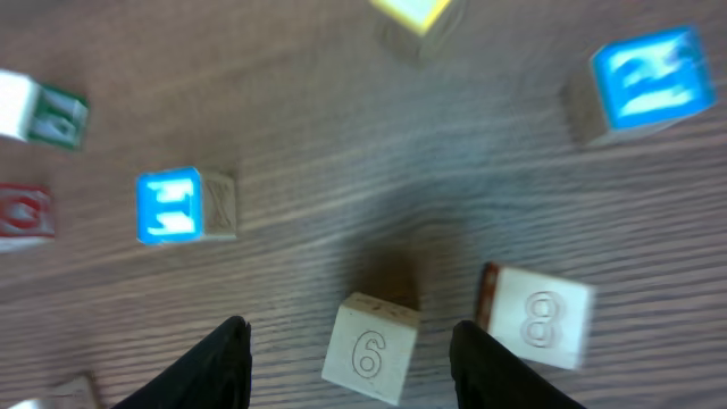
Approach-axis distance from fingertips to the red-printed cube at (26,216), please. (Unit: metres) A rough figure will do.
Around 0.10 m.
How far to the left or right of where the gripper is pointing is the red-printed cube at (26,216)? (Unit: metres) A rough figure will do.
Left by 0.18 m.
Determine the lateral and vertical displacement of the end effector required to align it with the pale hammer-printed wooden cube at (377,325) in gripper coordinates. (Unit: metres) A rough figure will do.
Right by 0.01 m, down by 0.03 m.
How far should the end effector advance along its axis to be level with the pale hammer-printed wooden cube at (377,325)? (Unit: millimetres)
Around 35 mm.
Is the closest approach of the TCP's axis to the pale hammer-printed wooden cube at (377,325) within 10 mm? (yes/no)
No.
